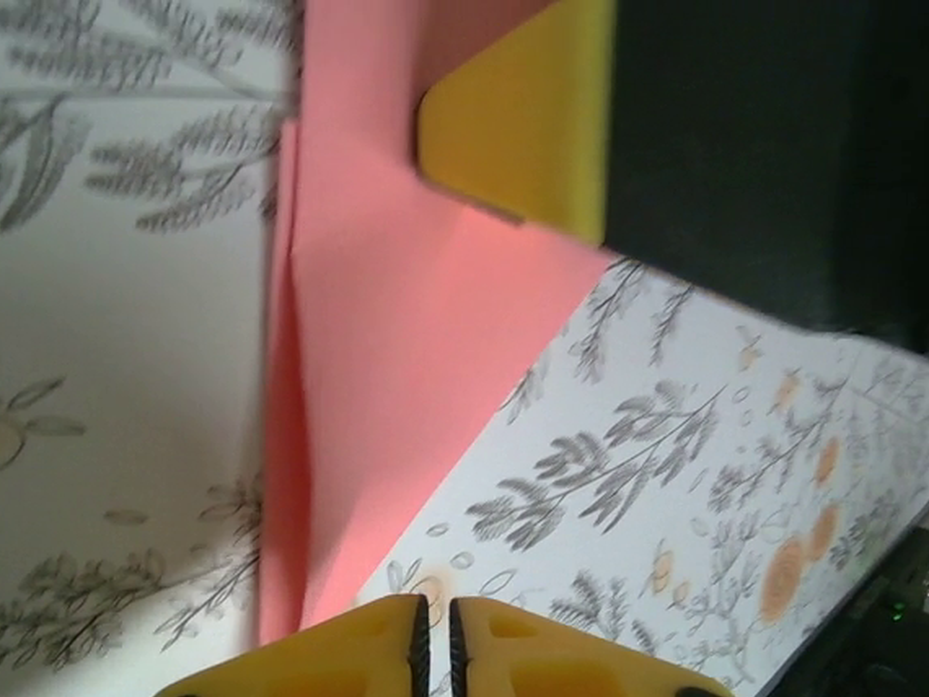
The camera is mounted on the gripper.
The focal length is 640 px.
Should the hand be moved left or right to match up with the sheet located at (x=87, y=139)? left
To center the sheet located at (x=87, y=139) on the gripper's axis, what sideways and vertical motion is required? left 4.7 cm / up 6.6 cm
